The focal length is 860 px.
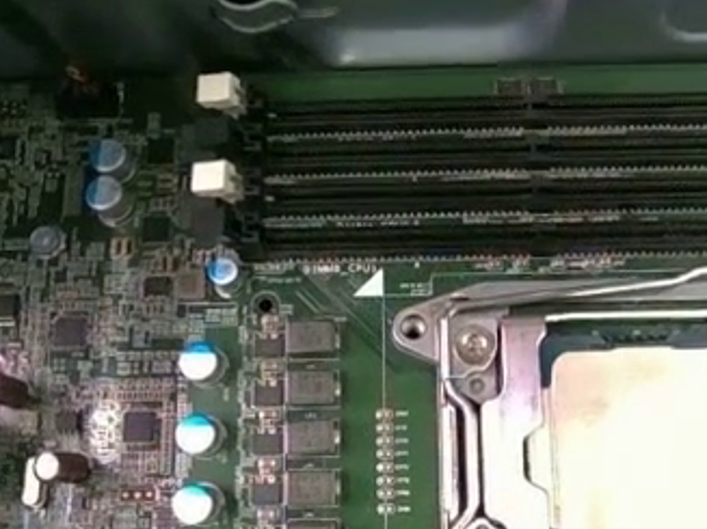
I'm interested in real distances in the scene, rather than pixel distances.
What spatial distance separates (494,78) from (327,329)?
2.79 inches

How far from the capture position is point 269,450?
17.8 cm

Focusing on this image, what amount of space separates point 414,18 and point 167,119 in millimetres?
61

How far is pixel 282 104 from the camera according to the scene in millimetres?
197

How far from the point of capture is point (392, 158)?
192mm

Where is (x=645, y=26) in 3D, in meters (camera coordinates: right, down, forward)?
(0.065, -0.053, 0.189)

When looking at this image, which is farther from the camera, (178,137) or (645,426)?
(178,137)

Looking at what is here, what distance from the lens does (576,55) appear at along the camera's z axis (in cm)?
19.9

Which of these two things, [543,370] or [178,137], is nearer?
[543,370]

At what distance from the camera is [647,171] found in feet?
0.63

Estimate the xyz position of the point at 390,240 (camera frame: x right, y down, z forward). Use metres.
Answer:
(0.008, -0.005, 0.189)

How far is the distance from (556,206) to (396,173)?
36 millimetres

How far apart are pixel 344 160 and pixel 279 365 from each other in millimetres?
48

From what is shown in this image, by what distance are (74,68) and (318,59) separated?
0.06 meters

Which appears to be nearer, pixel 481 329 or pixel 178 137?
pixel 481 329

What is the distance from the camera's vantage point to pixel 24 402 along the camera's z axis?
18.4 cm

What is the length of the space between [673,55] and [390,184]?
7.3 centimetres

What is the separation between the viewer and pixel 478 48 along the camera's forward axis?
200 mm

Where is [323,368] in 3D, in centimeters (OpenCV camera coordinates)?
(-0.6, 2.2, 18.2)

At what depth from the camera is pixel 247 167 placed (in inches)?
7.25

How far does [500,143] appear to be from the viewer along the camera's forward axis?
0.19 meters
